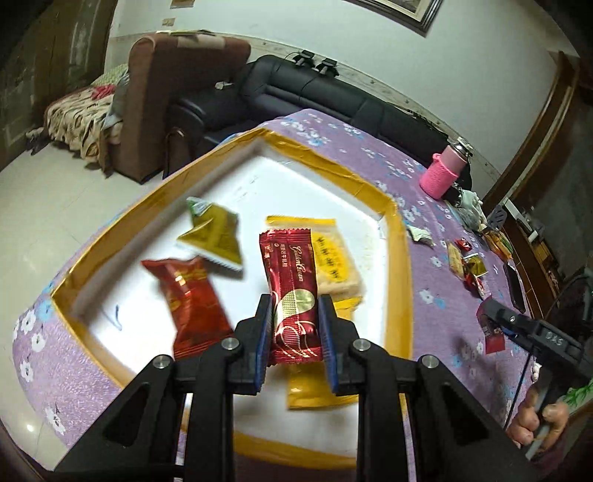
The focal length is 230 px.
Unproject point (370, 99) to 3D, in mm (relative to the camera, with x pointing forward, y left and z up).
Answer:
(1226, -505, 959)

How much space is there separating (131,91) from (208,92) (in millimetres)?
489

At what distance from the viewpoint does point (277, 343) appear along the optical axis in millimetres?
105

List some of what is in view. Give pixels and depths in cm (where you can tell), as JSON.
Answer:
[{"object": "yellow-rimmed box", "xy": [401, 259], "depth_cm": 22.9}, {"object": "green-gold packet", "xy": [211, 237], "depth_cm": 16.0}, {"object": "yellow biscuit pack", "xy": [333, 267], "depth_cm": 19.8}, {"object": "red packet", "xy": [188, 296], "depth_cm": 11.8}, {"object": "dark red wafer bar", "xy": [291, 281], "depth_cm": 12.2}, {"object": "black phone", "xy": [515, 285]}]

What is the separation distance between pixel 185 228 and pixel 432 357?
195 millimetres

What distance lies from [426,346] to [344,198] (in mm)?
224

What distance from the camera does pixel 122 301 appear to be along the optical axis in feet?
0.399

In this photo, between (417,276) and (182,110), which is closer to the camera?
(417,276)

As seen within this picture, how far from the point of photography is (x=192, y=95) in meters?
0.990

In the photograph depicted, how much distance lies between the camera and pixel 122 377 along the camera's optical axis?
8.7 cm

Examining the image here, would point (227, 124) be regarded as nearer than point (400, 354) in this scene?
No

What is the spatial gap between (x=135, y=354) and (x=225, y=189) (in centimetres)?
18.4

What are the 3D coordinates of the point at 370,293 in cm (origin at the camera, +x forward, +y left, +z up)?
(22.3, -7.9, -5.0)

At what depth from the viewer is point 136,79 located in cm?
68.0

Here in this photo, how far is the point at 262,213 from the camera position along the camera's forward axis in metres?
0.234

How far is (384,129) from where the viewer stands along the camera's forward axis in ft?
4.147

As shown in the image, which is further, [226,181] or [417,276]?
[417,276]

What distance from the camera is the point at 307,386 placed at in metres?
0.126
